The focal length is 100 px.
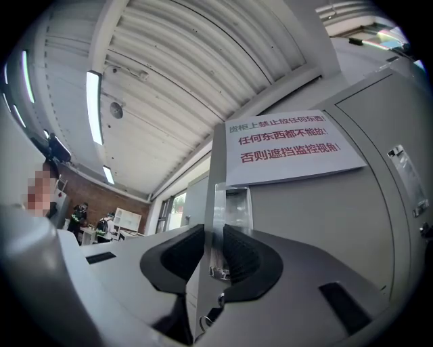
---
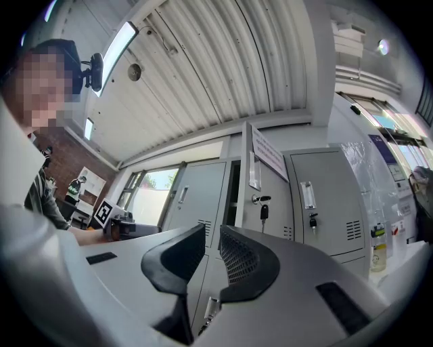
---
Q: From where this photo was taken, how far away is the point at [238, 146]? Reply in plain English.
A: About 125 centimetres from the camera.
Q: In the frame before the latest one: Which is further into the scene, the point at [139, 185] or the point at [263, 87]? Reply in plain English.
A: The point at [139, 185] is deeper.
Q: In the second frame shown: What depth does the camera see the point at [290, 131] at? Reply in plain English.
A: 104 centimetres from the camera.
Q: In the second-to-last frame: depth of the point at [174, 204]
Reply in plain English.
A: 280 centimetres or so.
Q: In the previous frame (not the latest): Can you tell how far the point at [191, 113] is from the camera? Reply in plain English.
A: Looks like 122 centimetres.
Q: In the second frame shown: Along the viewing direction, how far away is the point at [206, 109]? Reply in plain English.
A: About 135 centimetres from the camera.
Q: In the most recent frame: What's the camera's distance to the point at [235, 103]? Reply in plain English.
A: Close to 121 centimetres.
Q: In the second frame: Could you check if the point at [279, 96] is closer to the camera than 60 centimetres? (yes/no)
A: No
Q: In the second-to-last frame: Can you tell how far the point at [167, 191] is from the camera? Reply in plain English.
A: 276 centimetres, roughly.
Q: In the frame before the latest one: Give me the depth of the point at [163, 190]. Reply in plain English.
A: Estimated at 296 centimetres.
